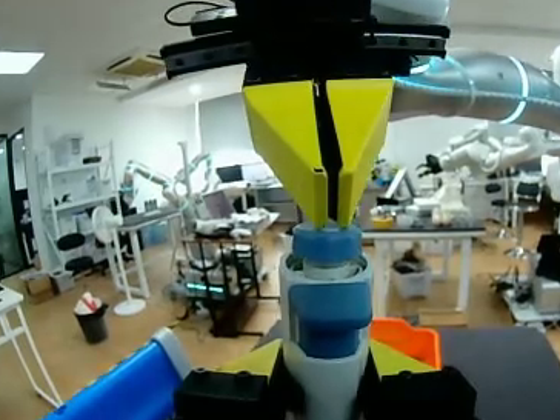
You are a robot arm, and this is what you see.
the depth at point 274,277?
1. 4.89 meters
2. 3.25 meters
2
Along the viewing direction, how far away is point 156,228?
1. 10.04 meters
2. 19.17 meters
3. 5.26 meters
3
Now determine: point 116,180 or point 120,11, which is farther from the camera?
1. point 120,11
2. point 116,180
2
